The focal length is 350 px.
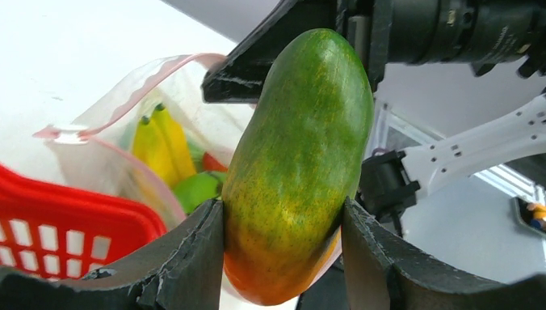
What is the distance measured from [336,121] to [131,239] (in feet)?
0.522

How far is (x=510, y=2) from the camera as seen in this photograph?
0.647ft

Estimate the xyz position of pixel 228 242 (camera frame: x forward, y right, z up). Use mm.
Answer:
(135, -17, -34)

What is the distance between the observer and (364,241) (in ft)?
0.309

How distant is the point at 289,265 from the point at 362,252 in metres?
0.042

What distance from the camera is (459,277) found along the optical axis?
66 millimetres

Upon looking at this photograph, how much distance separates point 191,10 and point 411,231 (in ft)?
1.988

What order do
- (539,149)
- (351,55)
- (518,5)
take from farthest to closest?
(539,149) > (518,5) > (351,55)

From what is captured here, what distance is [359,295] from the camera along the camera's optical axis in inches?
3.81

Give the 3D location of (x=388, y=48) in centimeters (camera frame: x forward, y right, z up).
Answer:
(20.3, 6.8, 6.2)

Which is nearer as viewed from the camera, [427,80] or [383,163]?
[383,163]

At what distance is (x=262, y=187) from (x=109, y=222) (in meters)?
0.129

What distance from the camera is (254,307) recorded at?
17.41 inches

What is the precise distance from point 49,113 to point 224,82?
1.204ft

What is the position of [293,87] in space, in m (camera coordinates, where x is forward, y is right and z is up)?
(0.131, 0.008, 0.025)

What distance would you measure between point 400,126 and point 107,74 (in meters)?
0.574

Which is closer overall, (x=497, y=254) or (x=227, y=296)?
(x=227, y=296)

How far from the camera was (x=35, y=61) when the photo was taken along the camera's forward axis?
0.503 m

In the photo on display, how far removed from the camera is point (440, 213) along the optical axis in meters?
0.660

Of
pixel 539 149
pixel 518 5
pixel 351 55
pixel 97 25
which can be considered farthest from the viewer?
pixel 97 25

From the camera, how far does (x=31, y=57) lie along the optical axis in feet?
1.654

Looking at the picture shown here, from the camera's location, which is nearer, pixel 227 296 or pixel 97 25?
pixel 227 296

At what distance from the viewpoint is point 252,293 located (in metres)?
0.136
